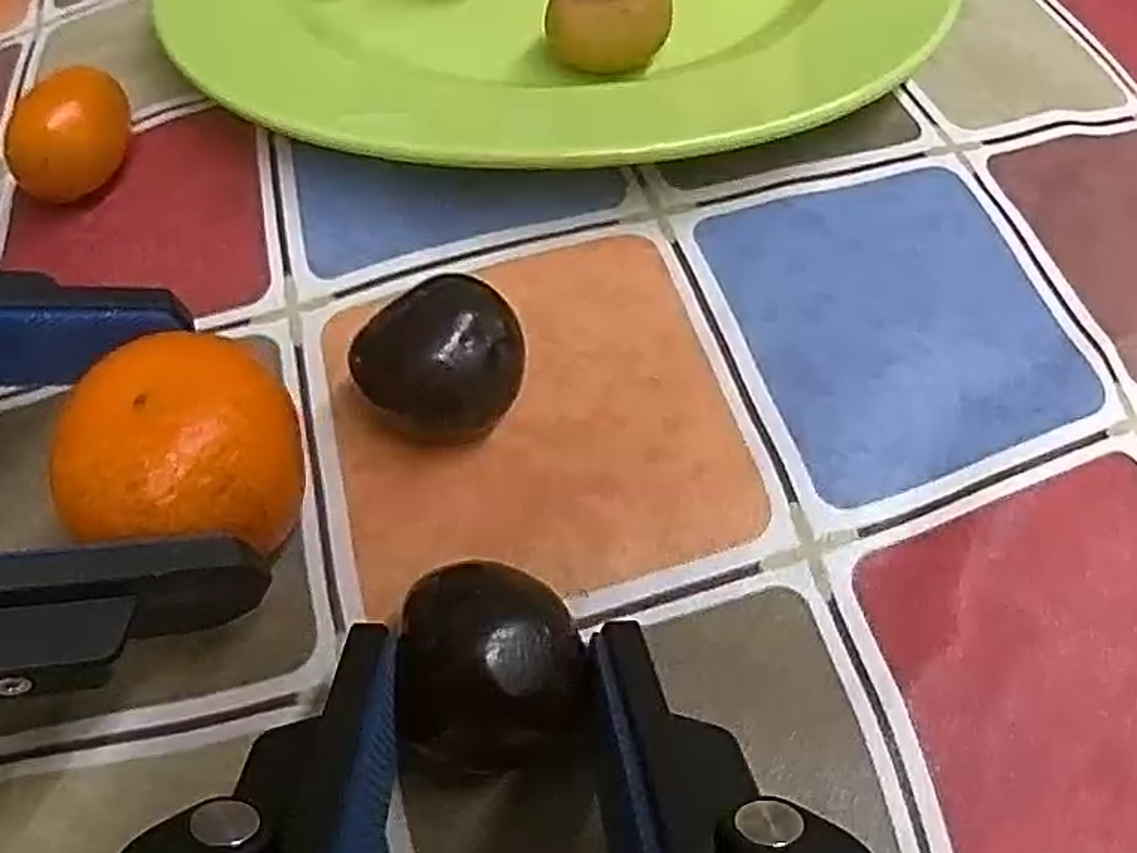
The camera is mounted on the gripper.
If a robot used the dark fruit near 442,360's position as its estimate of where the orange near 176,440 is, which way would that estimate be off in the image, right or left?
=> right
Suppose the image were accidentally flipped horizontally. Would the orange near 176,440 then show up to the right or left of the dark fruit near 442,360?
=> right
